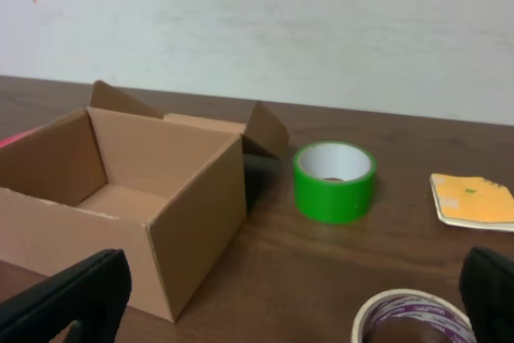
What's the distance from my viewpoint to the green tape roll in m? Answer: 0.420 meters
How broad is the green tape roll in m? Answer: 0.081 meters
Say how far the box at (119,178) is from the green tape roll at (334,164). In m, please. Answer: 0.254 meters
